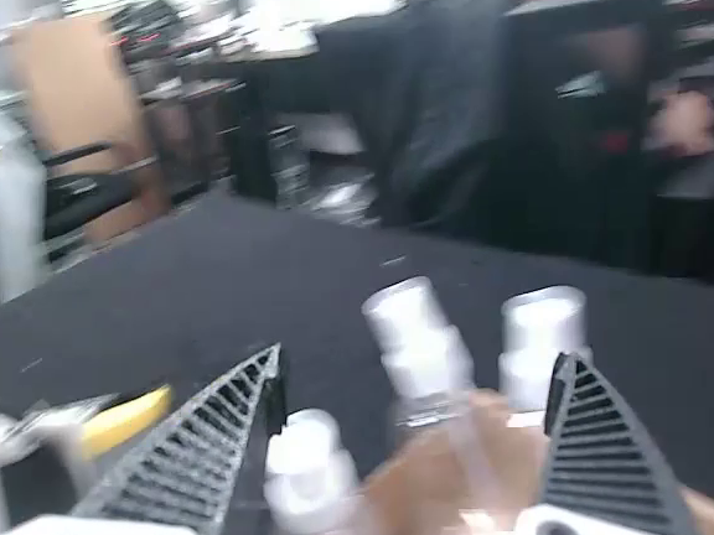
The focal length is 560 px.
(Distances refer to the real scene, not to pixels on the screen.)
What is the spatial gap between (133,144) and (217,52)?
481 millimetres

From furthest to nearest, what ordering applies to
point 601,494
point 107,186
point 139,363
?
1. point 107,186
2. point 139,363
3. point 601,494

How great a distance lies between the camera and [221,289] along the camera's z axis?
1.686 ft

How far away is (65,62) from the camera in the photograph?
1.893 m

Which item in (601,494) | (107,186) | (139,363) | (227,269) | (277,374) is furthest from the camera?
(107,186)

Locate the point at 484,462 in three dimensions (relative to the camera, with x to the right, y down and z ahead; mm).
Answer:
(66, 102, 298)

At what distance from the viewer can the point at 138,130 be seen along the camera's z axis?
6.719 ft

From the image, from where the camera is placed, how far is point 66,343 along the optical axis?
0.480 metres

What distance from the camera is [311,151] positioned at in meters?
2.159

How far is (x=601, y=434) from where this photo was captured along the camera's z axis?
3.76 inches

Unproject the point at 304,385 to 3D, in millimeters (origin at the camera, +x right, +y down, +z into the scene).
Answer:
(-37, 82, 390)

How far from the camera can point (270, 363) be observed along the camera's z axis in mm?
116

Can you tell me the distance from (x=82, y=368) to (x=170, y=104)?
5.864ft

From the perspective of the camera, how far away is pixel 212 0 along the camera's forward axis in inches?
77.68

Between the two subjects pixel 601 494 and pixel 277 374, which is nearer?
pixel 601 494

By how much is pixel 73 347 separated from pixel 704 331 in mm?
478

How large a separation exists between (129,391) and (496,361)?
265 millimetres

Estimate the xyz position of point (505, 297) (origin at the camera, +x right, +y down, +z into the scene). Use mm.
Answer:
(115, 24, 440)

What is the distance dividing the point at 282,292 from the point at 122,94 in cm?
179.7

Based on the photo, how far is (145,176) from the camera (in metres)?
2.106

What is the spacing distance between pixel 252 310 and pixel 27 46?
186.2cm

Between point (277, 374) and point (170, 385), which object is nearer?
point (277, 374)
